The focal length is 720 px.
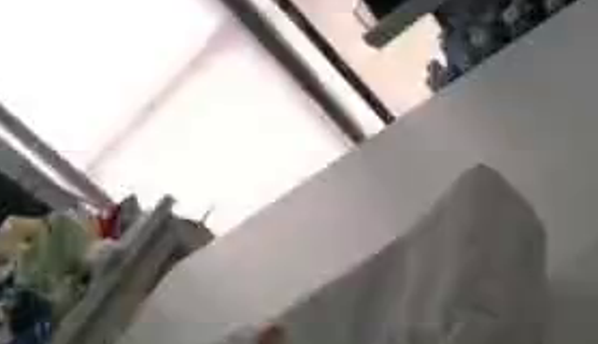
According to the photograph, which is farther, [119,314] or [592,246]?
[119,314]

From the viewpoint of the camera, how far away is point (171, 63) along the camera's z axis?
8.416 feet

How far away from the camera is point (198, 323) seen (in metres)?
0.589

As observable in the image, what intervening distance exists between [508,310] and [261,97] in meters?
2.270

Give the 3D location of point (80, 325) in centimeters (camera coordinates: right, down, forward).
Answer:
(-33.4, 24.3, 117.5)

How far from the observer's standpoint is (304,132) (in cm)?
249.1

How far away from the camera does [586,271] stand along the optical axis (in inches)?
9.60

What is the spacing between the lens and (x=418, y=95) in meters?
2.163

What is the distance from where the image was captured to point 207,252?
29.67 inches

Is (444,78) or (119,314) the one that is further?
(444,78)

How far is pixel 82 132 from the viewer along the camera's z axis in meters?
2.999

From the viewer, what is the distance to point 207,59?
2479 millimetres

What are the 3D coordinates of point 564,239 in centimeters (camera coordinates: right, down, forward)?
(10.5, 2.6, 27.0)

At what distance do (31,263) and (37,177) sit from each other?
2.083 m

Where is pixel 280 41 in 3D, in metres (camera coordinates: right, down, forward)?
(-0.043, -0.387, 2.254)

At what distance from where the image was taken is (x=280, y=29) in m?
2.245

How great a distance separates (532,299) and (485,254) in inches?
0.92

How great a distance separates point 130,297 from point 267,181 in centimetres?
147.2

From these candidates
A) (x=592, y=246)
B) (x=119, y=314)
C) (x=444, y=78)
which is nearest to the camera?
(x=592, y=246)

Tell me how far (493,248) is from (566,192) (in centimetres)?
6.8

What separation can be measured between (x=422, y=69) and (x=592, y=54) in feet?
5.751

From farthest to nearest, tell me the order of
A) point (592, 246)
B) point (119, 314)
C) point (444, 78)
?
point (444, 78) > point (119, 314) > point (592, 246)
